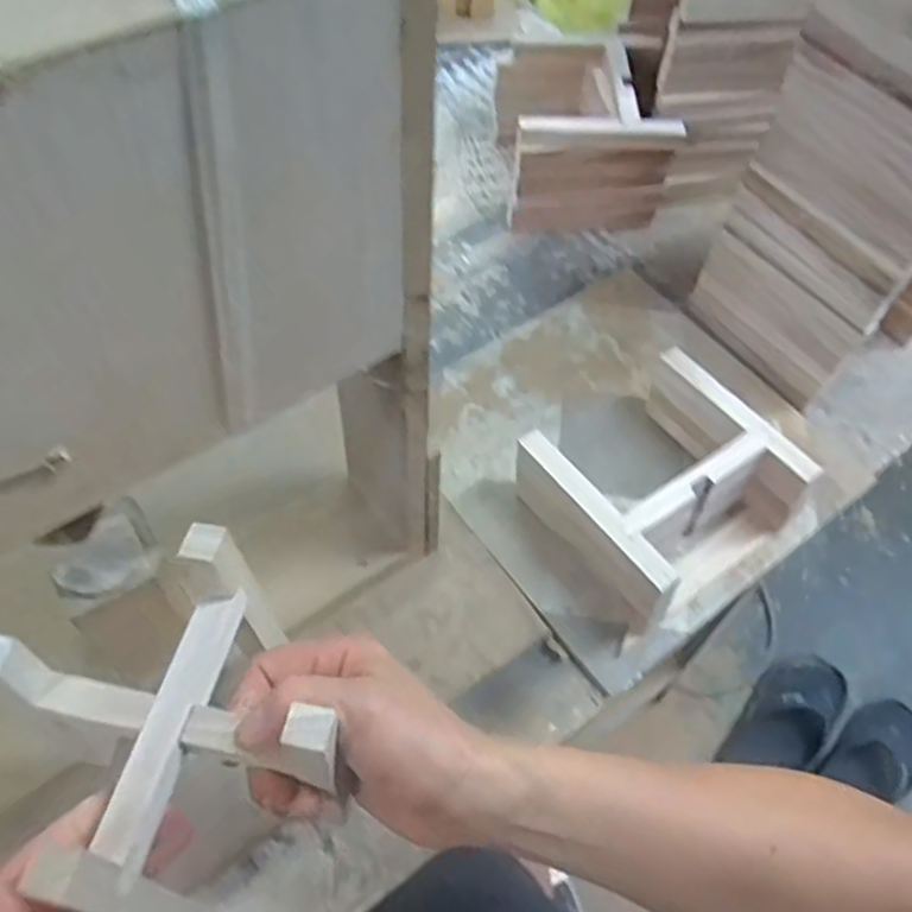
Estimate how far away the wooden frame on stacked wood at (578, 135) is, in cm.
80.5
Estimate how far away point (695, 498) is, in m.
0.55
